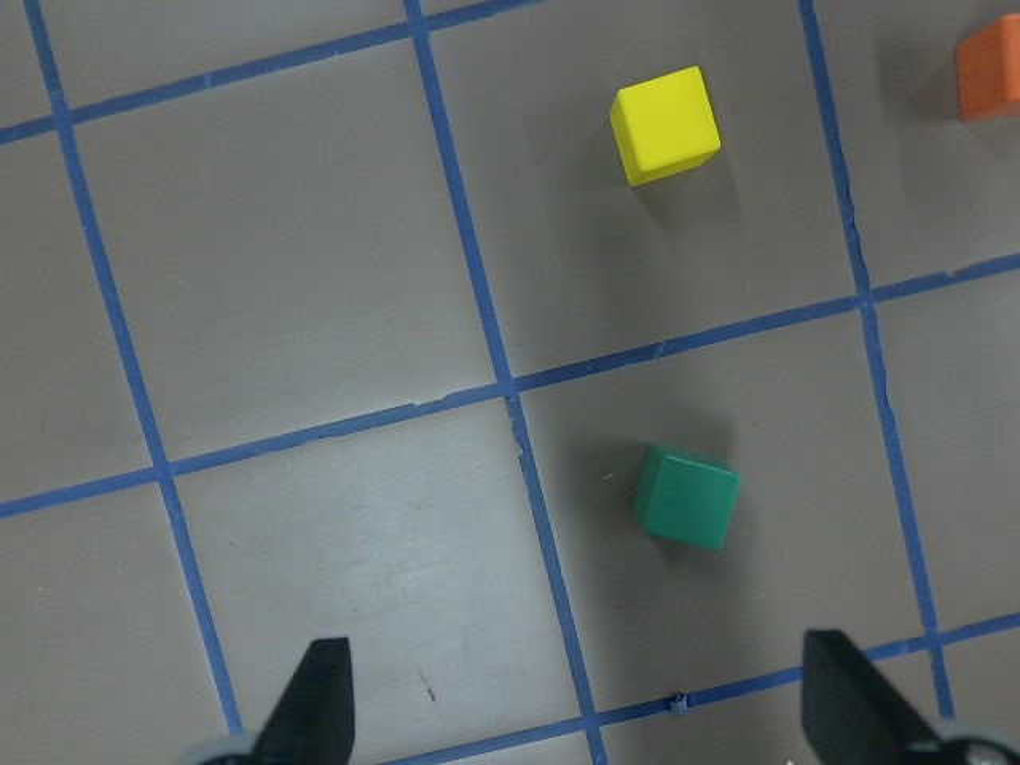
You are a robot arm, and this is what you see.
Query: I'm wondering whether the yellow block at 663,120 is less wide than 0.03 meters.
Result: no
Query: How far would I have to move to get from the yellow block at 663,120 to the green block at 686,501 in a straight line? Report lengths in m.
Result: 0.223 meters
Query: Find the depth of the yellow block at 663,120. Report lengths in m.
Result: 0.428 meters
